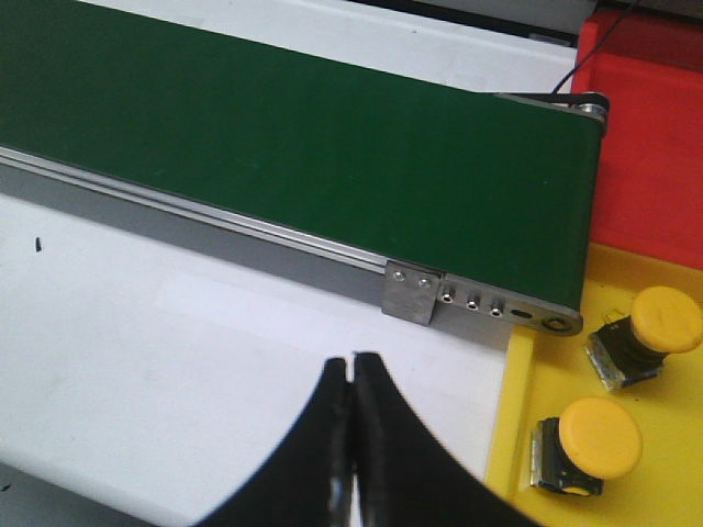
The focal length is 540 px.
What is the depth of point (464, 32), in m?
0.52
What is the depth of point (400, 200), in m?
0.34
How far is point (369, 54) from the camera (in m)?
0.51
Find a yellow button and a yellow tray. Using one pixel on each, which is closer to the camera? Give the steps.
Yellow button: pixel (599, 434), depth ≈ 25.7 cm
Yellow tray: pixel (550, 372), depth ≈ 35.2 cm
Depths: 25.7 < 35.2
Answer: yellow button
